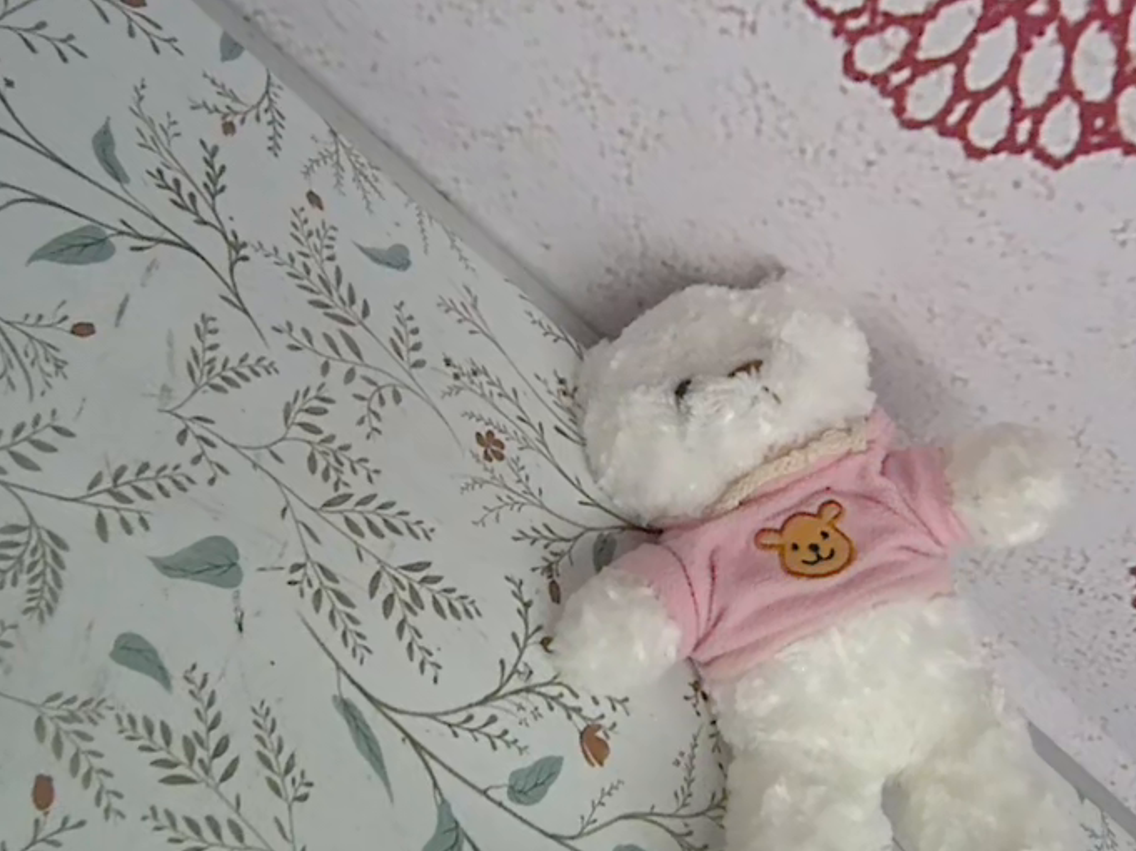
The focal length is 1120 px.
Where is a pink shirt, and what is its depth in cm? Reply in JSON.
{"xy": [806, 593], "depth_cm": 45.1}
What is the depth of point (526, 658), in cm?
44.9
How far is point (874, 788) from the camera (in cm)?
45.1
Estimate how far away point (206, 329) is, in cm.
41.8
